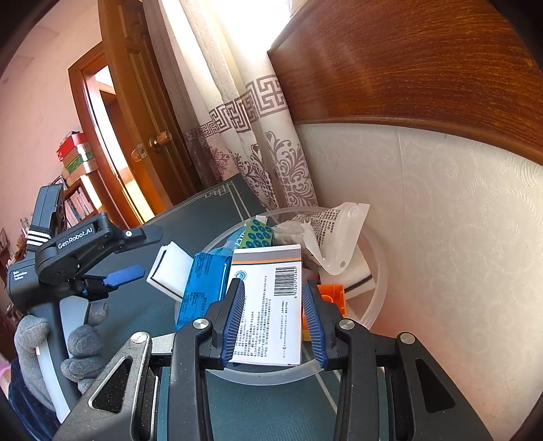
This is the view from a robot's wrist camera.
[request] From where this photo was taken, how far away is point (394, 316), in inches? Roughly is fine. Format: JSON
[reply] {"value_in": 8}
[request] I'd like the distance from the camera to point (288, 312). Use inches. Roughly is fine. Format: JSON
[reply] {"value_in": 6}
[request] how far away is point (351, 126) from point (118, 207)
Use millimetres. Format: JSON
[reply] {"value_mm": 1681}
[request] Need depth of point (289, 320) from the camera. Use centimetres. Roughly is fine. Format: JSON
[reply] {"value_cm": 14}
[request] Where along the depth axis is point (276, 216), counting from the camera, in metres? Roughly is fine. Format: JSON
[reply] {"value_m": 0.29}
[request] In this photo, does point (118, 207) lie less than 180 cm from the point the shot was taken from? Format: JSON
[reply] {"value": true}
